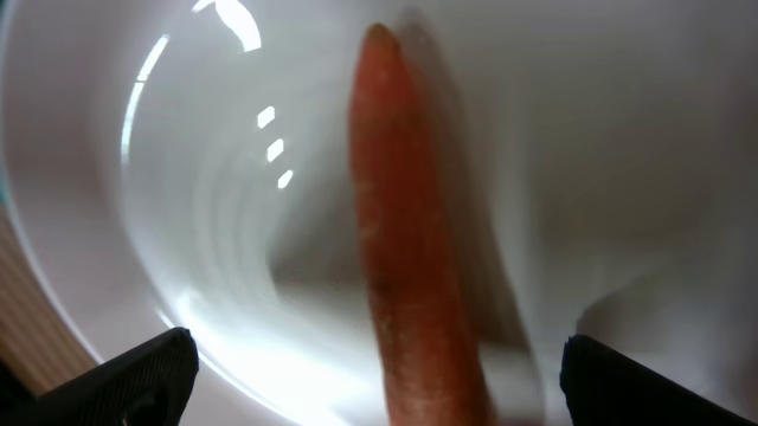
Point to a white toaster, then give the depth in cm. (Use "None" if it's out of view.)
None

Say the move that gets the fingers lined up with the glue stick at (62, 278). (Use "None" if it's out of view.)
None

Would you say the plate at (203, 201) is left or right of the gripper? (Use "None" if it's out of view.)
Relative to the end effector, the plate at (203, 201) falls on the left.

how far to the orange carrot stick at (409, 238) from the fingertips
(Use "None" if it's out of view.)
The orange carrot stick at (409, 238) lies roughly 3.0 centimetres from the fingertips.

